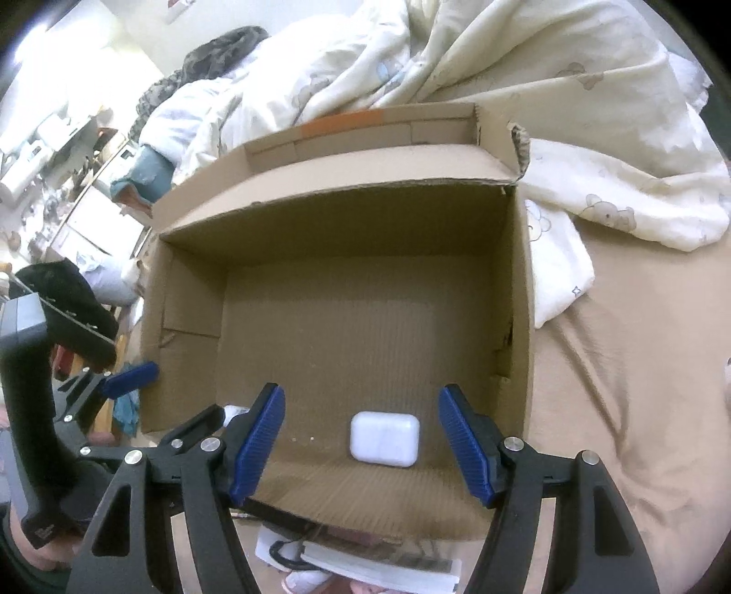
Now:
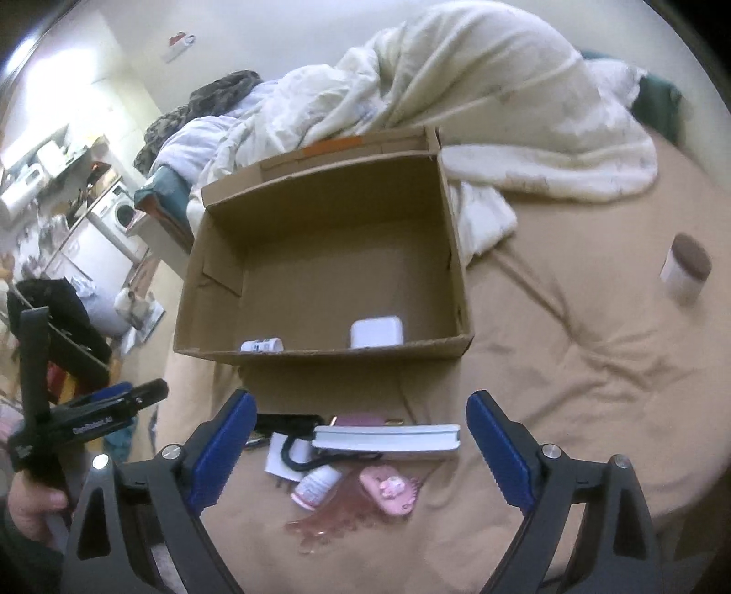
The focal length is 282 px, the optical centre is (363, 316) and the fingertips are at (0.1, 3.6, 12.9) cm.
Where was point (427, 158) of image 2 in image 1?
[498, 191]
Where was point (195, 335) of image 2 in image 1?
[165, 406]
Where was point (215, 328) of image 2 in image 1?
[188, 389]
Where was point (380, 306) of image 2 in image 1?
[395, 391]
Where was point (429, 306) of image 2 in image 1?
[462, 402]
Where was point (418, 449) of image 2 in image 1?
[412, 591]
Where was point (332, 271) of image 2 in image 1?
[334, 324]
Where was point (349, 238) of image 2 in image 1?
[360, 274]
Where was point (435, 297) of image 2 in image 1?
[471, 390]
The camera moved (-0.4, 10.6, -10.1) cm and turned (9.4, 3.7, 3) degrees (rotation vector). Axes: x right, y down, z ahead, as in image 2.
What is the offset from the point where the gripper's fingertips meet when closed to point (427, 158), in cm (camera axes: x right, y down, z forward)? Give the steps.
In image 1: (498, 191)
Lens distortion: too large to triangulate
Depth ~ 23.8 cm
Right of the camera ~ 6.3 cm
Down from the camera ~ -15.4 cm
From the fingertips = (right, down, depth) - fingertips = (6.3, -15.4, 23.8) - (0.1, 3.6, 12.9) = (6.2, -19.0, 10.9) cm
Is that point where the fingertips would close? no
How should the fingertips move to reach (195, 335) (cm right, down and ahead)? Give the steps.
In image 1: (165, 406)
Lens distortion: too large to triangulate
Depth ~ 28.0 cm
Right of the camera ~ -19.1 cm
Down from the camera ~ 2.2 cm
From the fingertips = (right, down, depth) - fingertips = (-19.1, 2.2, 28.0) - (0.1, 3.6, 12.9) = (-19.2, -1.4, 15.1) cm
Is that point where the fingertips would close? no
